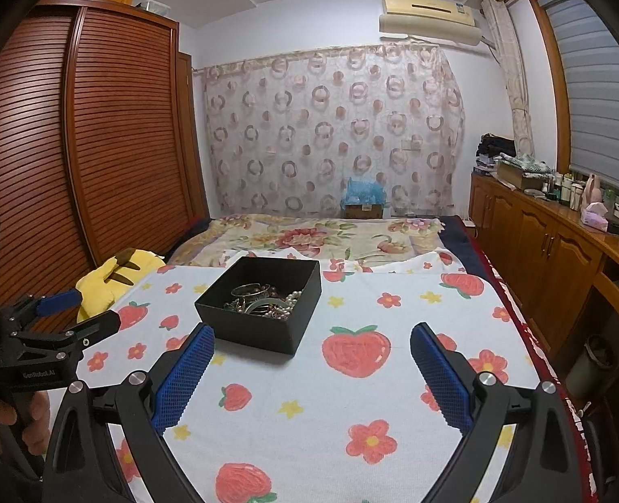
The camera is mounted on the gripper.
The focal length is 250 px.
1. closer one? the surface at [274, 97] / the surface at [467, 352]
The surface at [467, 352]
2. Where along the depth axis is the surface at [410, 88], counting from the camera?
~1.62 meters
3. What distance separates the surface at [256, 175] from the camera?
~2.20 meters
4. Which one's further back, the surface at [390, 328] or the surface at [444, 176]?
The surface at [444, 176]
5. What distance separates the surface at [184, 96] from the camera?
~1.72 meters
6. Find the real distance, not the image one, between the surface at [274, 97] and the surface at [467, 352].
~2.24 meters
